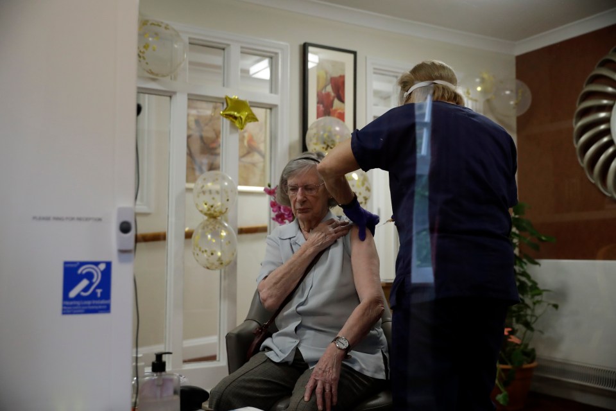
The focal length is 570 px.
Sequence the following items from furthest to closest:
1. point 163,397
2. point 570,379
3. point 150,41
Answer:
1. point 570,379
2. point 150,41
3. point 163,397

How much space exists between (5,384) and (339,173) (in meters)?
0.79

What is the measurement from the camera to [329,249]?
169cm

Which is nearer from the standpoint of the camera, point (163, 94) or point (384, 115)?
point (384, 115)

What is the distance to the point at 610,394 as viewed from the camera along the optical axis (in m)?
2.75

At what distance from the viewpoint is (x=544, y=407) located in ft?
9.59

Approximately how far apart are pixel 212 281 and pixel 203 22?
1307mm

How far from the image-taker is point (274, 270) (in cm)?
173

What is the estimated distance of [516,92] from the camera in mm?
3246

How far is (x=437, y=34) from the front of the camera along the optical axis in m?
3.12

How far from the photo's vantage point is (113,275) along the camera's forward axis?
864 mm

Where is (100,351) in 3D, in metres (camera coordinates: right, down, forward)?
(-0.31, 0.22, 0.85)

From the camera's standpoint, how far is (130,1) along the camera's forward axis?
35.2 inches

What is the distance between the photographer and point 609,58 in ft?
9.19

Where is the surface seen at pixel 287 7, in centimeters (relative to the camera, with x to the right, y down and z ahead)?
(-11, -107, 309)

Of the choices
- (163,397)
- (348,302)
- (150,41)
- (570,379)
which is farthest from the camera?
(570,379)

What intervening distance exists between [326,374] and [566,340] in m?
2.04

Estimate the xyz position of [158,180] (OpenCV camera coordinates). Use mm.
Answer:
(-732, -124, 2795)

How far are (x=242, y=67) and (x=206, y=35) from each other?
0.25 metres

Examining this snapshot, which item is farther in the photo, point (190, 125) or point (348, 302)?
point (190, 125)

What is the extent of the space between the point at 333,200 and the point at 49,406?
1.09m

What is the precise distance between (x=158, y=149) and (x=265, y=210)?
63cm

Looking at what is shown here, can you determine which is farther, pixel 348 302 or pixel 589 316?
pixel 589 316
